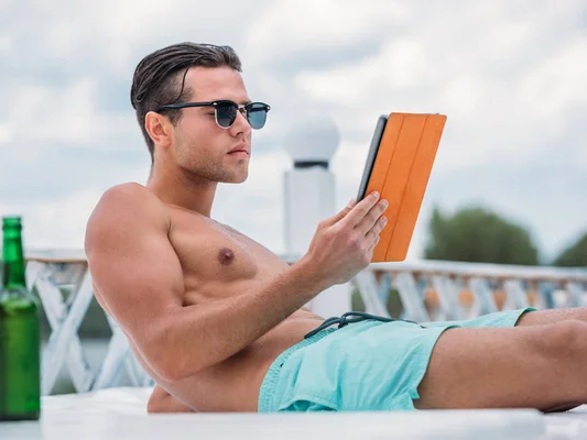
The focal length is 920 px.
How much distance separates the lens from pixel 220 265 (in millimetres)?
2164

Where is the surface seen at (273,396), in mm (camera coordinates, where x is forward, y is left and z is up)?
(1891, 41, -362)

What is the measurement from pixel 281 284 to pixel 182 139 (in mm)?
664

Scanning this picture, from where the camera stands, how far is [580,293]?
22.6 ft

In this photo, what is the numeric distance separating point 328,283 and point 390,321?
28cm

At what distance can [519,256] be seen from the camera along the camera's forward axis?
38789 mm

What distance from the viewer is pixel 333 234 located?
1.82m

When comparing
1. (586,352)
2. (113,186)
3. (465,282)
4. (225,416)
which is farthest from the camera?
(465,282)

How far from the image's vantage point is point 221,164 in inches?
91.5

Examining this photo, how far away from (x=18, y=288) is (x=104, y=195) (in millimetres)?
703

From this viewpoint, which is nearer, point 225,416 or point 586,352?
point 225,416

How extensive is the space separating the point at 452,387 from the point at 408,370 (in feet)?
0.30

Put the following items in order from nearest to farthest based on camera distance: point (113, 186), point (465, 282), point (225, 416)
point (225, 416) → point (113, 186) → point (465, 282)

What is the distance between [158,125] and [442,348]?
3.32 feet

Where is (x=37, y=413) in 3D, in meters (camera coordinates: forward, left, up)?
(1.37, 0.38, -0.29)

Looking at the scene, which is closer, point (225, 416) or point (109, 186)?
point (225, 416)

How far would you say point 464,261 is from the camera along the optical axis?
39541 millimetres

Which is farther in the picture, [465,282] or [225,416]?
[465,282]

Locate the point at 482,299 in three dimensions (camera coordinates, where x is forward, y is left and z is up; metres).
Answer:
(5.85, -1.19, -0.50)

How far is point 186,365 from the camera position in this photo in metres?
1.84

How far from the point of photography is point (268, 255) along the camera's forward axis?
7.95 feet

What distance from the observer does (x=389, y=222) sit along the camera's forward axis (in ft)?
6.64

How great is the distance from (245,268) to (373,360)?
19.4 inches
